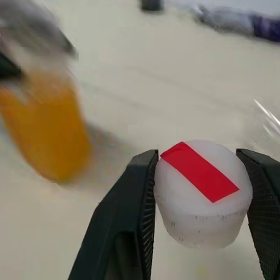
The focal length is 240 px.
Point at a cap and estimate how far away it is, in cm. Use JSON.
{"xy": [203, 192], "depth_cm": 7.6}
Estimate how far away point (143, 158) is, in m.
0.087
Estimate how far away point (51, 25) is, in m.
0.163
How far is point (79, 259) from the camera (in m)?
0.054
